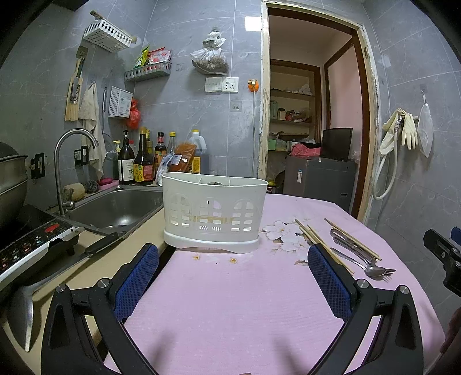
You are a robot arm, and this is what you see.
<question>Quick one: is the white slotted utensil holder under 120 millimeters wide? (Y/N)</question>
<answer>N</answer>
<question>How much is the distance from the spatula at (86, 251) to the pink table mat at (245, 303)?</question>
<answer>268 millimeters</answer>
<question>What's the camera's distance to the spatula?</question>
<answer>214 millimeters</answer>
<question>How far is the white slotted utensil holder at (213, 215) from the steel sink at (115, 208)?</question>
<answer>596 millimeters</answer>
<question>Could you figure out which of the pink table mat and the white slotted utensil holder is farther away?</question>
<answer>the white slotted utensil holder</answer>
<question>How far off is the steel sink from whoever took this picture?</question>
<answer>650 millimeters</answer>
